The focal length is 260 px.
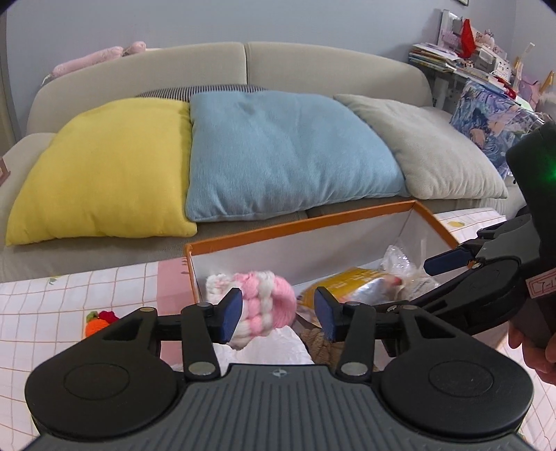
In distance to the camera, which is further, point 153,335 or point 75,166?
point 75,166

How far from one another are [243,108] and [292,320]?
1.382 feet

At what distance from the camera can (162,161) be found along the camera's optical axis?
0.377 metres

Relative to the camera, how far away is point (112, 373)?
1.98 inches

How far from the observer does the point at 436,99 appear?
3.643ft

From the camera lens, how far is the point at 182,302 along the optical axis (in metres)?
0.301

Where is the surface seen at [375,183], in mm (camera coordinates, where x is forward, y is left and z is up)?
(436, -172, 88)

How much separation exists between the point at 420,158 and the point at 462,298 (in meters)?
0.444

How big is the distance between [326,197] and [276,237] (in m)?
0.191

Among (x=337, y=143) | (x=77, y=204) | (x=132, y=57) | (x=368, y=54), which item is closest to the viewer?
(x=77, y=204)

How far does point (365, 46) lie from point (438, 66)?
38.9 centimetres

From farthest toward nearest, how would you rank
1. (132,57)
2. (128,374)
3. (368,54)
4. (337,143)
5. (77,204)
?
(368,54)
(132,57)
(337,143)
(77,204)
(128,374)

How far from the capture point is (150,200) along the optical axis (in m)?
0.339

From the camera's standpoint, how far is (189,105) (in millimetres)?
551

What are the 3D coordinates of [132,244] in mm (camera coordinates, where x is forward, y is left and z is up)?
(365, 233, -20)

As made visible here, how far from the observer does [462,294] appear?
0.351 ft

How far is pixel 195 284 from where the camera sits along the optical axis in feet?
0.635

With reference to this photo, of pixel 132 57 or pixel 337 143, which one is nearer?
pixel 337 143

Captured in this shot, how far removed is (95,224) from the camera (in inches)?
12.71

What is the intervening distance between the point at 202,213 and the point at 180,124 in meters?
0.246

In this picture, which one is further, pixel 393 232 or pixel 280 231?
pixel 393 232

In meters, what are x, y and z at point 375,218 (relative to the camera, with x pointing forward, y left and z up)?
(0.298, -0.115, 0.016)

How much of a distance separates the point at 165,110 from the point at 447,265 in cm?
58.8
